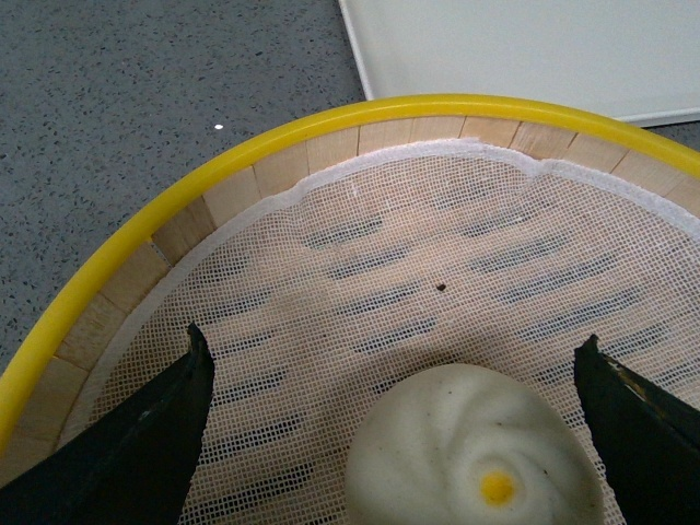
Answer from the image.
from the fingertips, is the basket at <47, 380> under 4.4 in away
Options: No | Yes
Yes
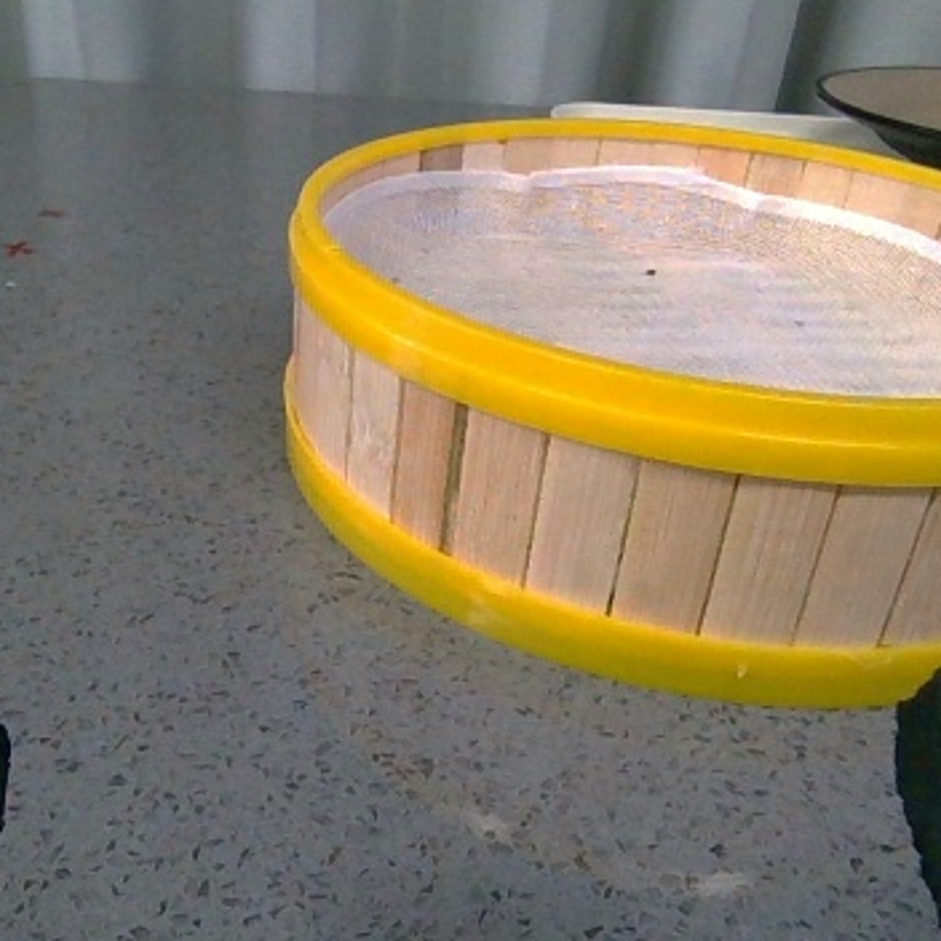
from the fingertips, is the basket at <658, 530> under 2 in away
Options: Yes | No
No
